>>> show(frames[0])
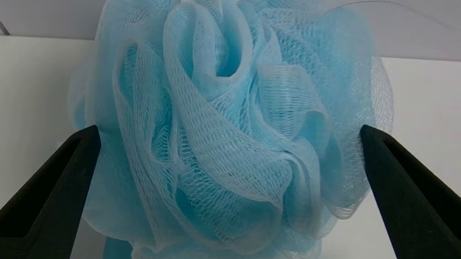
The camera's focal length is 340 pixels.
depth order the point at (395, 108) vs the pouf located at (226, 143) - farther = point at (395, 108)
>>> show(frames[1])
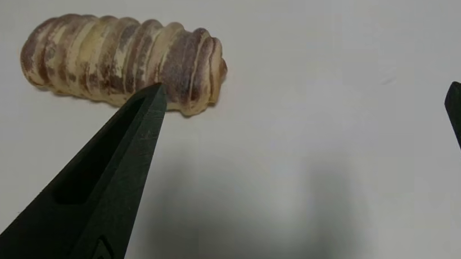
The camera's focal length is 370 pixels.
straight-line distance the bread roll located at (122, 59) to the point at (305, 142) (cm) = 13.8
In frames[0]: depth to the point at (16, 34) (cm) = 22.3
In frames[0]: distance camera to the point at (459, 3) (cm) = 22.8
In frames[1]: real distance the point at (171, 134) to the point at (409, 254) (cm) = 17.3
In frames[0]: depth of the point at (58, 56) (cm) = 22.4
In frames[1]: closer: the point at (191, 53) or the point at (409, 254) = point at (409, 254)
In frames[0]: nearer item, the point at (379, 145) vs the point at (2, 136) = point at (379, 145)
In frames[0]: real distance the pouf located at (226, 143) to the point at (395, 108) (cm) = 21.2
